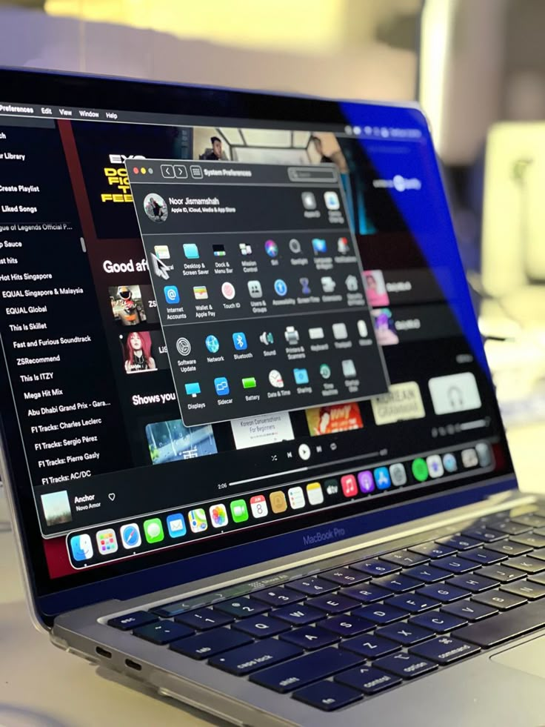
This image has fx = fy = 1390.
Say the depth of the black keyboard key at (306, 670). Measure in inches. Round it. Answer: 17 inches
